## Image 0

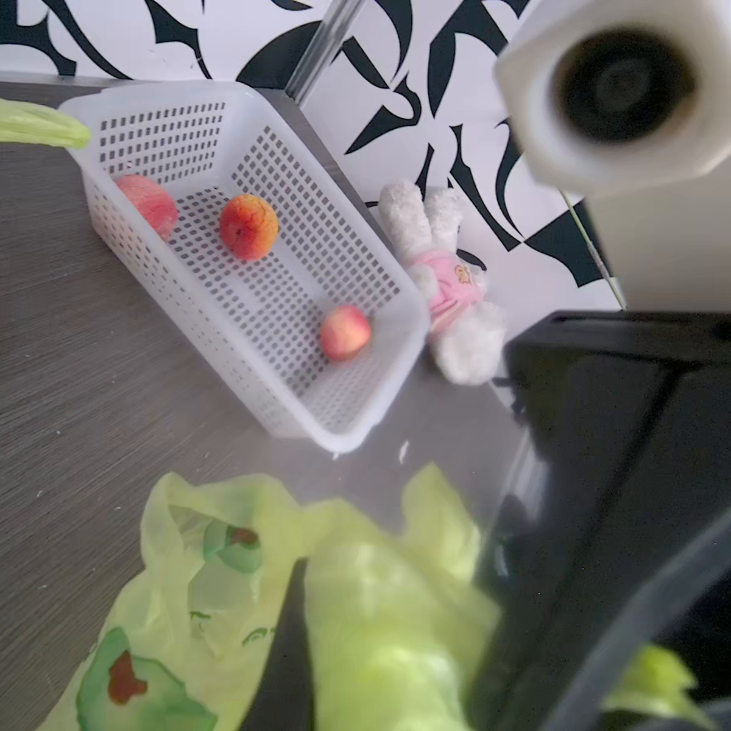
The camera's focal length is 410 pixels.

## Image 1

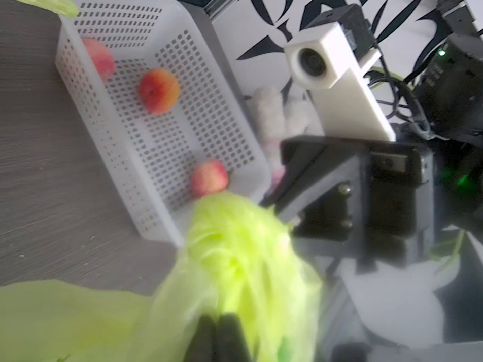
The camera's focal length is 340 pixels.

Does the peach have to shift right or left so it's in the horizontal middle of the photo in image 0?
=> right
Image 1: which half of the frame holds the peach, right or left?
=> left
